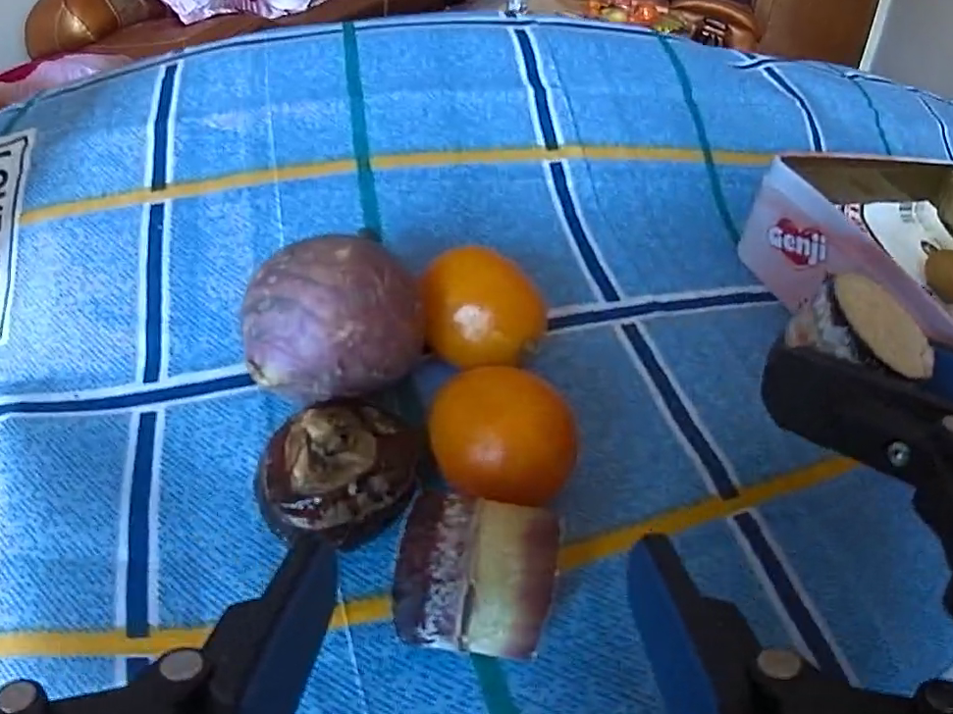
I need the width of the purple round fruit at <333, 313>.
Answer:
That'd be about 4.6 centimeters.
